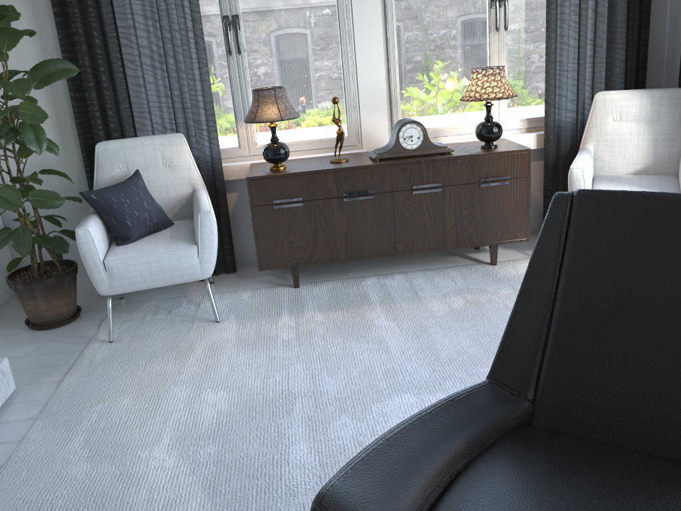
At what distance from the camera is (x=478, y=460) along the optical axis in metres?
1.16

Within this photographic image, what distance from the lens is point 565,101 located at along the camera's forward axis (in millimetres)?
3202

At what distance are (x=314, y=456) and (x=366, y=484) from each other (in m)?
0.77

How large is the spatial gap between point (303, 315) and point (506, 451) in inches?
63.5

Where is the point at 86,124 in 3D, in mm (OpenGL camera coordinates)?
(-1315, 558, -3055)

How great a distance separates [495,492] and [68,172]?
2.89 metres

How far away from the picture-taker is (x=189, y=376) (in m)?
2.27

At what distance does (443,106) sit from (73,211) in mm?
2151

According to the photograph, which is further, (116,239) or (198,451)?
(116,239)

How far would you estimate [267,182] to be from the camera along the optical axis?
283 centimetres

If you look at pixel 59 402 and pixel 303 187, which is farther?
pixel 303 187

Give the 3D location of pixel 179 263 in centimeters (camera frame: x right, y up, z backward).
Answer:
(-71, -14, -260)

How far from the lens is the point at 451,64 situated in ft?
10.7

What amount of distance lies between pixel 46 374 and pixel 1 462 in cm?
57

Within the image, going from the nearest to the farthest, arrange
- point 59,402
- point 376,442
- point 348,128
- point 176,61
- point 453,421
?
point 376,442 < point 453,421 < point 59,402 < point 176,61 < point 348,128

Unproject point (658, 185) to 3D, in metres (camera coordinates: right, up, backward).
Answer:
(1.53, 0.22, -2.83)

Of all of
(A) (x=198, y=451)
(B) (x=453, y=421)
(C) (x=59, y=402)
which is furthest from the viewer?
(C) (x=59, y=402)

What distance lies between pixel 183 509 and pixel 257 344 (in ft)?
2.99

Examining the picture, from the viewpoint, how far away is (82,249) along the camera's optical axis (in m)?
2.49

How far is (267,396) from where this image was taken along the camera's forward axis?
2079 mm

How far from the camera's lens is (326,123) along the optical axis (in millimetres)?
3284

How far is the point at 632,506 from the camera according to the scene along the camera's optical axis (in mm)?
1008

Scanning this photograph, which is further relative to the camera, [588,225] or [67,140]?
[67,140]
